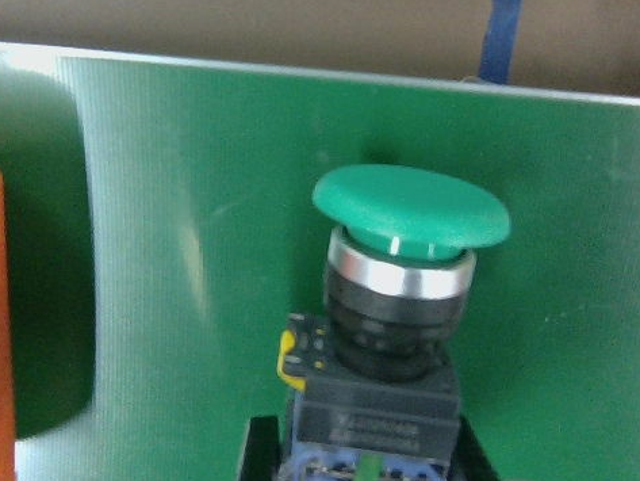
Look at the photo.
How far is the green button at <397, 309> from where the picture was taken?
around 0.126 metres
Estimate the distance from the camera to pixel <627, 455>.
around 0.171 metres
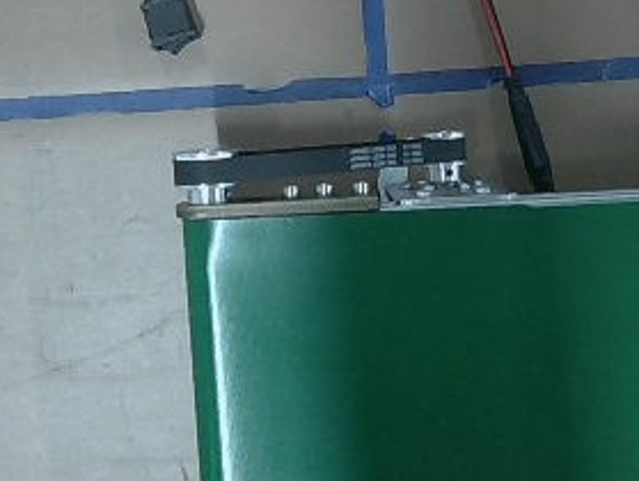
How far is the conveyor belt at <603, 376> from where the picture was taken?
around 0.435 metres
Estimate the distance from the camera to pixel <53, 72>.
around 0.484 metres
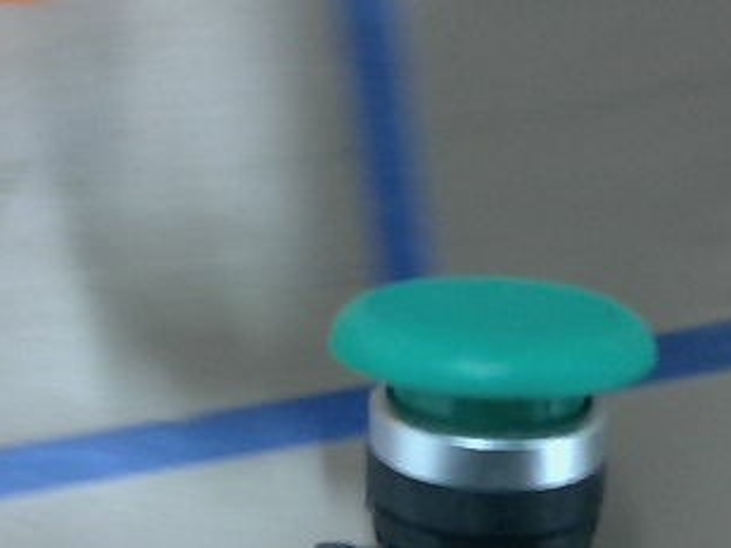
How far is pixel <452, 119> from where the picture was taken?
around 0.221 metres
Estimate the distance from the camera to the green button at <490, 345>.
around 0.122 metres
